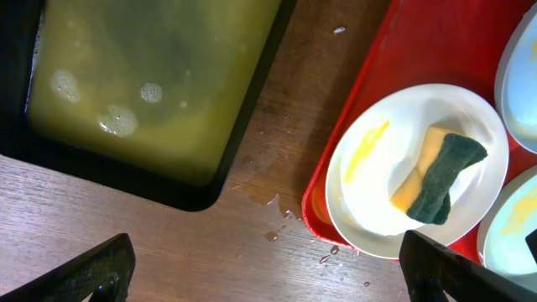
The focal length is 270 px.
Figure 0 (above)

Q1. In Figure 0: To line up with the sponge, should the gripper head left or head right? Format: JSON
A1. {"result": "right"}

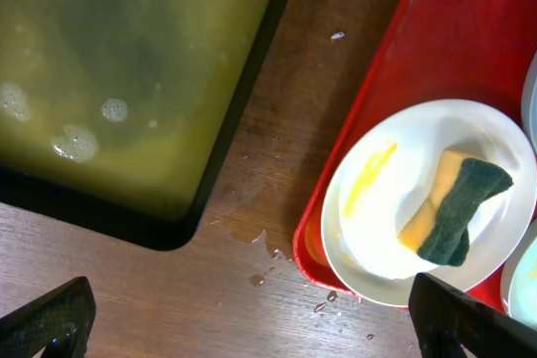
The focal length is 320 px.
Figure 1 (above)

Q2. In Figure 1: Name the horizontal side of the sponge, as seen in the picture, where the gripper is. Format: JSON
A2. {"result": "left"}

